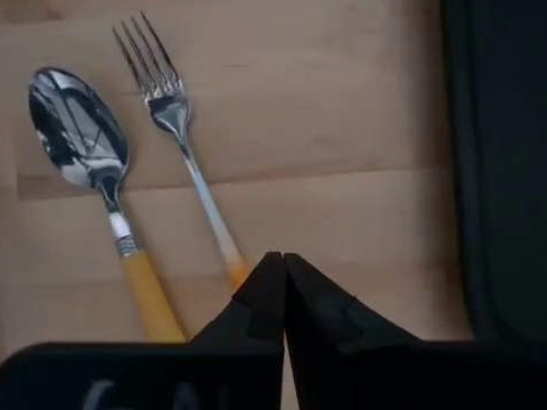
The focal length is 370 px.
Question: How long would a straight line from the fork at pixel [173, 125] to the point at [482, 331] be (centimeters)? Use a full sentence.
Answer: A straight line from the fork at pixel [173, 125] to the point at [482, 331] would be 19.5 cm long.

